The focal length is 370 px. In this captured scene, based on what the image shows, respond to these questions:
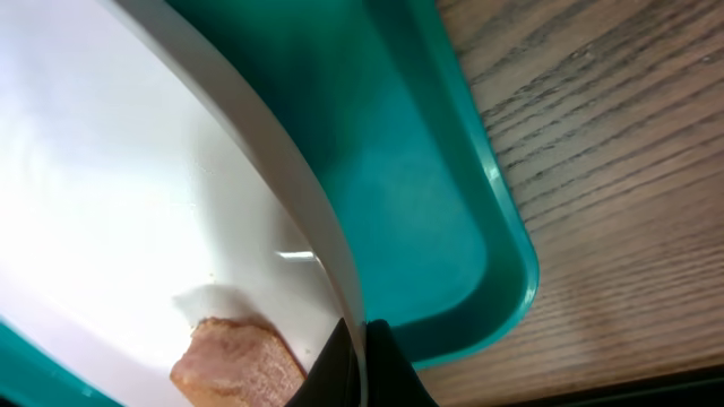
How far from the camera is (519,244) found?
0.122 meters

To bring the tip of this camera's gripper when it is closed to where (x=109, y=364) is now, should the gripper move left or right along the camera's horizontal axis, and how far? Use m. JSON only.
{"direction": "left", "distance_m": 0.108}

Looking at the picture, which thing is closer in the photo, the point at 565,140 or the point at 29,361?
the point at 565,140

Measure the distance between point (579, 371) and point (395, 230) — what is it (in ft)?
0.435

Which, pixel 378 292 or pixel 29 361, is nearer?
pixel 378 292

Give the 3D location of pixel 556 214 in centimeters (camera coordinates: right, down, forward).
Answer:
(7.1, 0.3, 13.4)

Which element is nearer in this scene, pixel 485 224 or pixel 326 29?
pixel 326 29

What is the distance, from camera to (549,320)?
16.7cm

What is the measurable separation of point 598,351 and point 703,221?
0.263 feet

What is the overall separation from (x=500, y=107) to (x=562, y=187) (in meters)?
0.039

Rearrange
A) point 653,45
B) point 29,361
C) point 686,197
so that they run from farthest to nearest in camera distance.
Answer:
1. point 29,361
2. point 686,197
3. point 653,45

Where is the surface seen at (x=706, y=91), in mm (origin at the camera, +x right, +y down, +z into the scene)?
(100, -33, 106)

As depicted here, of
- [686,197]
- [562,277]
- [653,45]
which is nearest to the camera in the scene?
[653,45]

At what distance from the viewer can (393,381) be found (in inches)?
2.42

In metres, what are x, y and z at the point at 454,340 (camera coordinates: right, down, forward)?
(0.039, 0.059, 0.158)

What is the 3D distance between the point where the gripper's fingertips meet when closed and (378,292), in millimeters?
67

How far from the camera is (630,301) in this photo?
156 mm

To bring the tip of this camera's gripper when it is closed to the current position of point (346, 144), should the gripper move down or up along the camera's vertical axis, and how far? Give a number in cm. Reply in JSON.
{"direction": "up", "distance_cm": 5.4}

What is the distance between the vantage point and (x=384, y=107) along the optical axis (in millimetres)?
115

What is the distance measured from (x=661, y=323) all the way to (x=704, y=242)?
0.155 ft

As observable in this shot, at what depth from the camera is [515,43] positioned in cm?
10.3

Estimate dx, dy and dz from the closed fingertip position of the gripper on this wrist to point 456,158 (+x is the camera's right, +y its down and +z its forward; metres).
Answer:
(0.031, -0.049, 0.024)

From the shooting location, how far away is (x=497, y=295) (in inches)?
5.75

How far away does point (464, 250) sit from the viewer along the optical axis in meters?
0.144

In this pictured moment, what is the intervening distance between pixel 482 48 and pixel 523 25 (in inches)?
0.46

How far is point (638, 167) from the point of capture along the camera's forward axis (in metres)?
0.121
